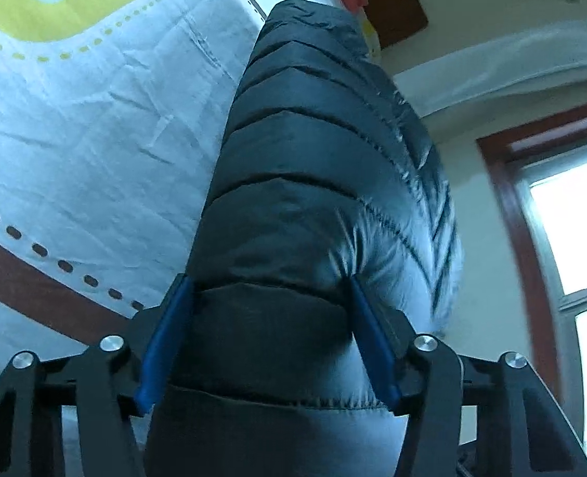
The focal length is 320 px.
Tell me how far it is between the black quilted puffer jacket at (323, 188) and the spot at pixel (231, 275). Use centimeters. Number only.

5.0

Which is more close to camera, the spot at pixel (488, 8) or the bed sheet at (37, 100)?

bed sheet at (37, 100)

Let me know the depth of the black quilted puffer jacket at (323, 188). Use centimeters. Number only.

12.9

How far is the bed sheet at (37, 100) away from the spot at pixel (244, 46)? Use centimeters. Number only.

20.4

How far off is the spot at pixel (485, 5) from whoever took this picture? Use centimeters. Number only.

132.5

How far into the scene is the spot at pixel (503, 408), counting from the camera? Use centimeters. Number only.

5.6

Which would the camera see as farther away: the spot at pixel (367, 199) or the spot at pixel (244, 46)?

spot at pixel (244, 46)

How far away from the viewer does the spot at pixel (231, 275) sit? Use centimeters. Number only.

11.3

